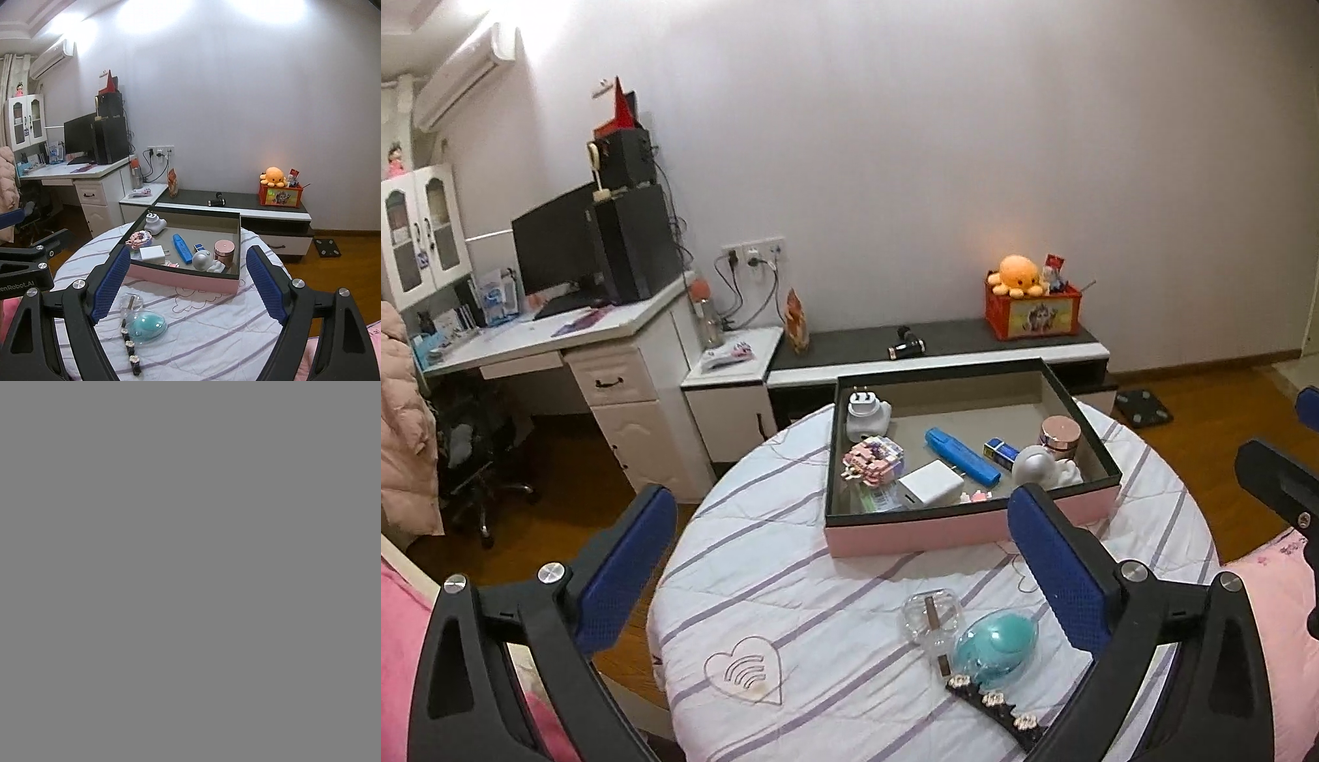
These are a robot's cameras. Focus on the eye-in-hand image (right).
**Quick check: how far is point column 916, row 275 from the round worktop located at column 783, row 593?**
51.3 in.

**Depth to the box located at column 973, row 528, please.**
12.8 in.

**Check which of point column 609, row 199 and the round worktop located at column 783, row 593 is farther from the camera.**
Point column 609, row 199.

**In this picture, how far from the camera is point column 916, row 275?**
56.9 in.

**Point column 909, row 644 — depth?**
10.3 in.

**how far away is point column 817, row 568 from the camera in this shot**
13.3 in.

**what's the real distance point column 909, row 644 to the box located at column 973, row 528**
4.6 in.

